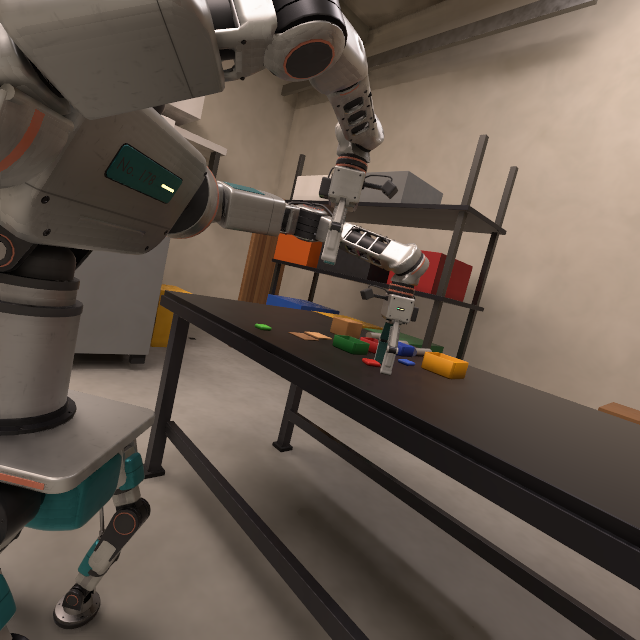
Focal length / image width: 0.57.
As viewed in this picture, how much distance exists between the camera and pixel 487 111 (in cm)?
345.8

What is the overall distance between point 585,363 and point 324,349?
259.4 cm

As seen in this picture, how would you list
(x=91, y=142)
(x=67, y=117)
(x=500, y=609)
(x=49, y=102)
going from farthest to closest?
1. (x=500, y=609)
2. (x=91, y=142)
3. (x=67, y=117)
4. (x=49, y=102)

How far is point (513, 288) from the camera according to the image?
3.16 m

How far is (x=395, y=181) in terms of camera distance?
261.6 cm

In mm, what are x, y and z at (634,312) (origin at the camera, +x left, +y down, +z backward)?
(-2149, -51, -2587)

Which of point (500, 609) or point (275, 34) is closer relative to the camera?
point (275, 34)

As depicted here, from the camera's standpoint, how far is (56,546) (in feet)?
3.58

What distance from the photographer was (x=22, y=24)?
11.61 inches

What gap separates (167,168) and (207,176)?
0.660 ft

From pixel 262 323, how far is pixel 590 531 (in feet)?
3.12

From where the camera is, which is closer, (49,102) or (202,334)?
(49,102)

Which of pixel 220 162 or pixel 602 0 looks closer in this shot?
pixel 602 0

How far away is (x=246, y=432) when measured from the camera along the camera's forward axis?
208.9 centimetres

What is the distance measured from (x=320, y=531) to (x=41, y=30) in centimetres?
154.1

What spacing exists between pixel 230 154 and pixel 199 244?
1275mm

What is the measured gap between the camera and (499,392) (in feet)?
3.35

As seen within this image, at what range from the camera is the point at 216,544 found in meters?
1.24

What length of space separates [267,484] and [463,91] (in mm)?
3886

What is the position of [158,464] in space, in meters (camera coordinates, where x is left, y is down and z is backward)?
(0.650, 0.582, -1.524)

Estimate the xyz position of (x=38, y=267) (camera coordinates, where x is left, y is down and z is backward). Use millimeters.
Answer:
(465, -87, -626)

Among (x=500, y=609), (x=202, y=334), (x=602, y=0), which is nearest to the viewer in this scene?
(x=500, y=609)

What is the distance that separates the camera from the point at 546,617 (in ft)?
4.17
